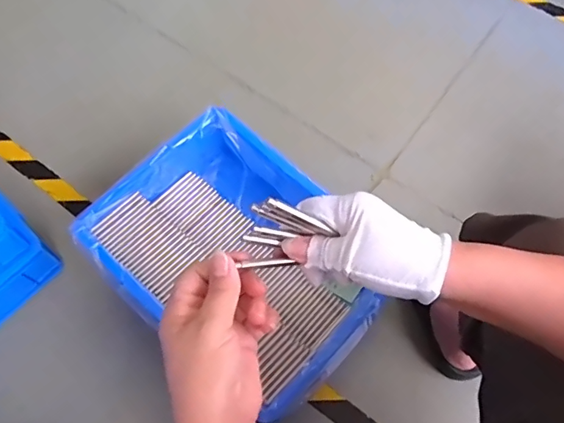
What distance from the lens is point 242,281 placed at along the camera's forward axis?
0.359 meters

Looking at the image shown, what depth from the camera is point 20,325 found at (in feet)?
2.939

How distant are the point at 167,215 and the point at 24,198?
38.9 cm

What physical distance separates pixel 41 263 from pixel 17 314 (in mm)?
131

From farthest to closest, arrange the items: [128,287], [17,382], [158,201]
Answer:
[17,382]
[158,201]
[128,287]

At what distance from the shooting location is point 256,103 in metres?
1.059

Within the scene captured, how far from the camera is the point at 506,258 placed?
330 mm

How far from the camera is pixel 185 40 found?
77.50 inches

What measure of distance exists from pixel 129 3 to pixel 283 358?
5.823ft

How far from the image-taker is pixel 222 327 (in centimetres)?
32.1

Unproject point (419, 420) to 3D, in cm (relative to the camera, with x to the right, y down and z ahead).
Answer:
(22.2, 33.7, 75.8)

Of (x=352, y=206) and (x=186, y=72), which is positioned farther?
(x=186, y=72)

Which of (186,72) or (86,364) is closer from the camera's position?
(86,364)

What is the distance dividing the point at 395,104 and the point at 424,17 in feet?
1.763

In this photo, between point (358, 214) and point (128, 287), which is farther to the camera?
point (128, 287)

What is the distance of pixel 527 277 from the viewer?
12.68 inches

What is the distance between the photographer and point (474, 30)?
48.47 inches

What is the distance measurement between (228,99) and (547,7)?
780 millimetres

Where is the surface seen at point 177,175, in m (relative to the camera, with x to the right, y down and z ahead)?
(-0.172, -0.059, 0.791)

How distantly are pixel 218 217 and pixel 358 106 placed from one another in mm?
388

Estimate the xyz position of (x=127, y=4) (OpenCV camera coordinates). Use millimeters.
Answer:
(-620, -830, 1954)

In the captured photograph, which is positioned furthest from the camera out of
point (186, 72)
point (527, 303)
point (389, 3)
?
point (389, 3)

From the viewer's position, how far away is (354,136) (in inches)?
38.57
